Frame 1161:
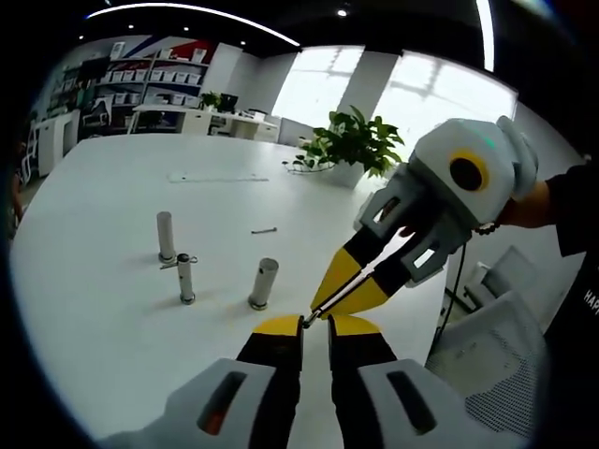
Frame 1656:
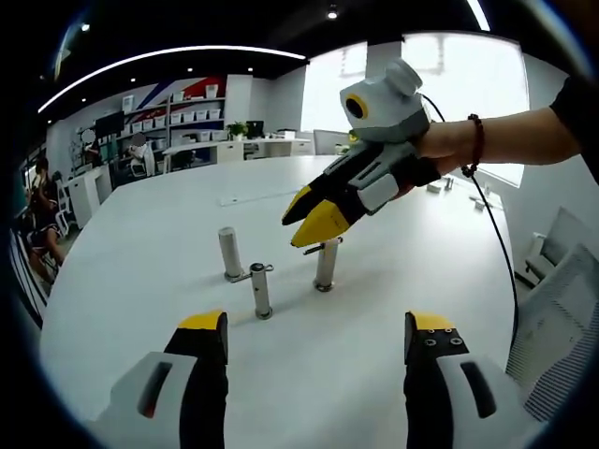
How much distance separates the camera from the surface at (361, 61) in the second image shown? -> 2.433 m
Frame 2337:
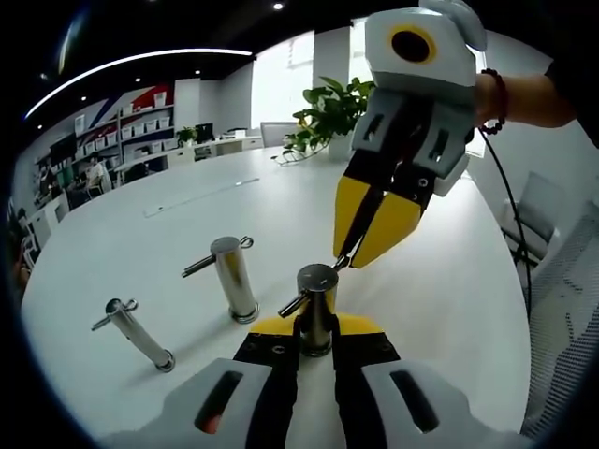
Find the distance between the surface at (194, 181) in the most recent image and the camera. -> 0.484 m
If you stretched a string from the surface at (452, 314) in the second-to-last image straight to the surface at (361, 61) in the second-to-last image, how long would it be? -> 3.799 m
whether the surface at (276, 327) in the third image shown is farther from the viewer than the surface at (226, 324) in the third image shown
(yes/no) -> no
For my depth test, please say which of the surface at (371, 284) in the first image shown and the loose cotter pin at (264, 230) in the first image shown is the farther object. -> the loose cotter pin at (264, 230) in the first image shown
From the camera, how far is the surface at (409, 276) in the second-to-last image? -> 0.251 m
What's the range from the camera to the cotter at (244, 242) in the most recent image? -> 0.123 m
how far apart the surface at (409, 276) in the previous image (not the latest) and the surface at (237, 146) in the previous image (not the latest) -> 3.034 m
